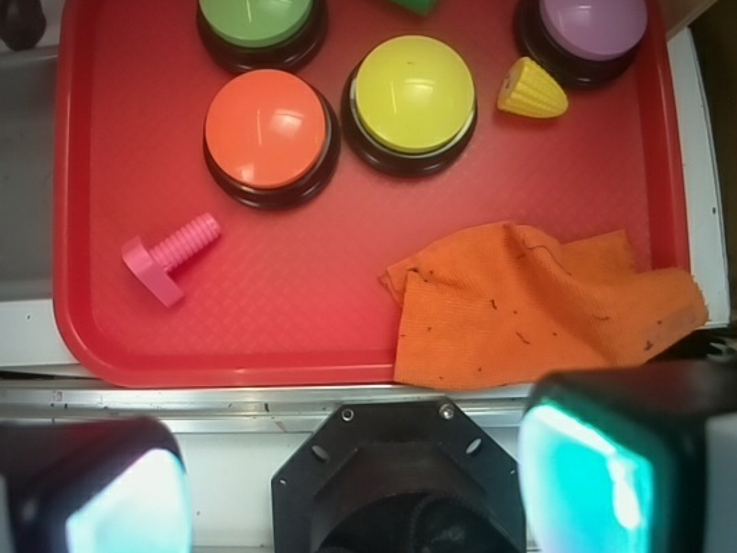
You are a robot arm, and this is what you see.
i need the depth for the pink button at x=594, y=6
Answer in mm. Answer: ~282 mm
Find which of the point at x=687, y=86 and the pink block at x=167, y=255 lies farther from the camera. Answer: the point at x=687, y=86
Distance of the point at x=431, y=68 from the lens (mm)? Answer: ~262 mm
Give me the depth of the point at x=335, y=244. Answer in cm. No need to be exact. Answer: ~29 cm
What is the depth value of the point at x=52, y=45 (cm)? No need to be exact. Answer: ~29 cm
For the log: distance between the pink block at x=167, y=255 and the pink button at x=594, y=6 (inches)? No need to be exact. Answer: ~12 in
